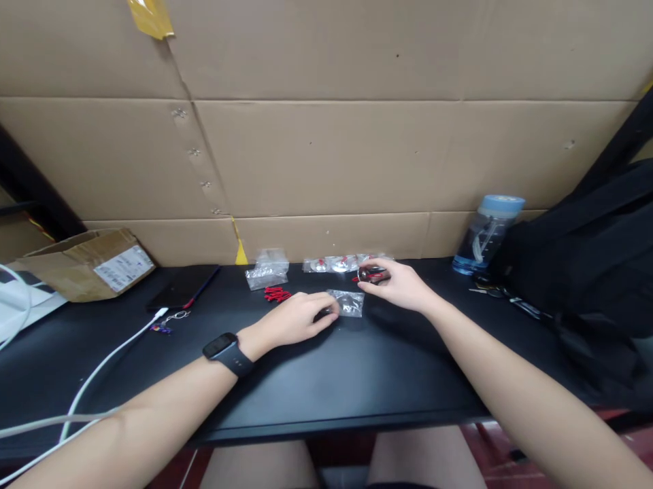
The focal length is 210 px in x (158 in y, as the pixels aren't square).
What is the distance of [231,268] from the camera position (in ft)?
1.851

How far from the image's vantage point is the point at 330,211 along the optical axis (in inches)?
19.72

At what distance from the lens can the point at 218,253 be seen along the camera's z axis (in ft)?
1.828

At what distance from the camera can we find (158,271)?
58.0cm

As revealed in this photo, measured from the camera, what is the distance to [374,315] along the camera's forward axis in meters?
0.397

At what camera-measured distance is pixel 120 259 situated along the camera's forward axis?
47.7 centimetres

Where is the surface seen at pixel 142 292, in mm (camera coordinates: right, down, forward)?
(-415, 144, 505)

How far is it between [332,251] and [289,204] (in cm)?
19.4

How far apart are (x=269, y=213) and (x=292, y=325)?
1.053 feet

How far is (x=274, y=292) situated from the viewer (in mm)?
463

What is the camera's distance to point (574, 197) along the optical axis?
1.373ft

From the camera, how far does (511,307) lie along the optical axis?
0.416 meters

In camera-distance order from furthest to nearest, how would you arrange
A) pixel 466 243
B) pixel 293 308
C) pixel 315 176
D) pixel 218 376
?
pixel 466 243, pixel 315 176, pixel 293 308, pixel 218 376

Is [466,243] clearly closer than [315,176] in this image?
No

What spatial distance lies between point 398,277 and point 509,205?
30.8 centimetres

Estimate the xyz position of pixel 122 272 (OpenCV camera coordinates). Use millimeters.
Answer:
(-431, 78, 476)

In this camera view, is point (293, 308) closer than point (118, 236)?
Yes

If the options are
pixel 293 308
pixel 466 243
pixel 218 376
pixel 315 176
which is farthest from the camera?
pixel 466 243

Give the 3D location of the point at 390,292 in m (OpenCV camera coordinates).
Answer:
(0.101, 0.099, 0.329)

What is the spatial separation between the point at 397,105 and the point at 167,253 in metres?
0.659

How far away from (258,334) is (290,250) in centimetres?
29.9

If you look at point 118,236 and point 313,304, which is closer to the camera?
point 313,304

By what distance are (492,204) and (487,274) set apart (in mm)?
218
